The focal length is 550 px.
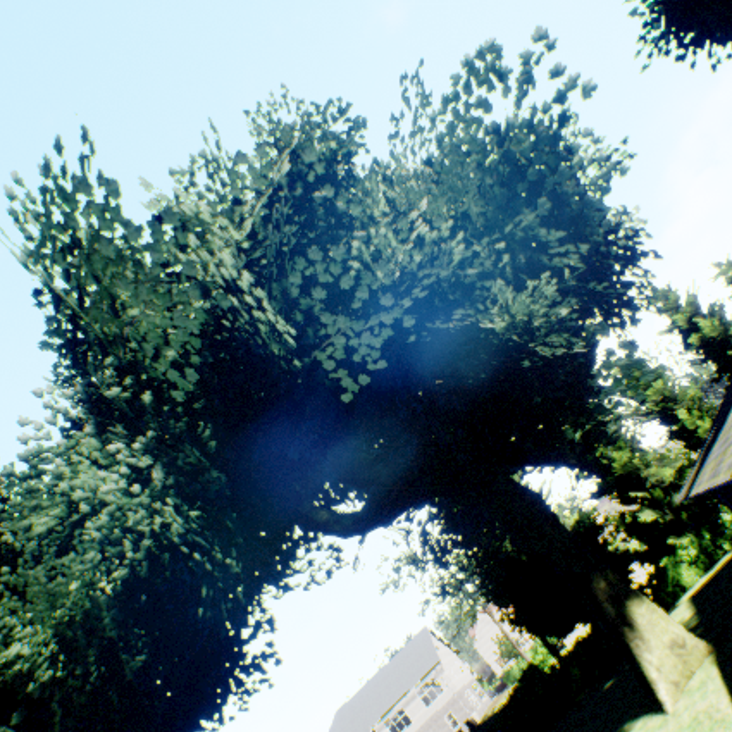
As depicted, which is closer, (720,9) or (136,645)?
(720,9)

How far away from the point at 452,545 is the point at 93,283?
133 feet

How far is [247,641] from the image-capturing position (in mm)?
30802

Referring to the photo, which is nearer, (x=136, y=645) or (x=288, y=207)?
(x=288, y=207)

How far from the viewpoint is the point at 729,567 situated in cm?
2478

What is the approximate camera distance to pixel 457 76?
17934 mm

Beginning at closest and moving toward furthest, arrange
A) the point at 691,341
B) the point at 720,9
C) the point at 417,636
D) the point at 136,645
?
the point at 720,9 → the point at 136,645 → the point at 691,341 → the point at 417,636

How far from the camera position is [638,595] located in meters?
17.3

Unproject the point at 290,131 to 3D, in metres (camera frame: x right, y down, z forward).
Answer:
(-1.68, -5.24, 12.85)

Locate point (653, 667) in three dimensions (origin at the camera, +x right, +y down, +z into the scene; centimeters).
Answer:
(865, 906, 1566)

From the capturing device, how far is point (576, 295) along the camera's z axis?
18.2 metres

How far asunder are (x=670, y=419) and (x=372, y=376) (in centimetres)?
2628

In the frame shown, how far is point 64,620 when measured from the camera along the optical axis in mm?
23756

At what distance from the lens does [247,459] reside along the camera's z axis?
1851cm

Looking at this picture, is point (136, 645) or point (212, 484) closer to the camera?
point (212, 484)

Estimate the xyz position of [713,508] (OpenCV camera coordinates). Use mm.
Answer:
(20779, 8551, 31519)

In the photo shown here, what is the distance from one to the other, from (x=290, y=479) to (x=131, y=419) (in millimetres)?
5349

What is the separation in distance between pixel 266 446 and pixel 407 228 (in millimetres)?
9034

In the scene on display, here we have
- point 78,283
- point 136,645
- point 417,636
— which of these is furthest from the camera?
point 417,636

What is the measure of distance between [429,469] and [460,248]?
5.86 m

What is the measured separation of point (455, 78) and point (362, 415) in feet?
37.0

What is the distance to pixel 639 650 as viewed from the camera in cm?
1613

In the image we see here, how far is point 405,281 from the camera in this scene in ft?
42.2
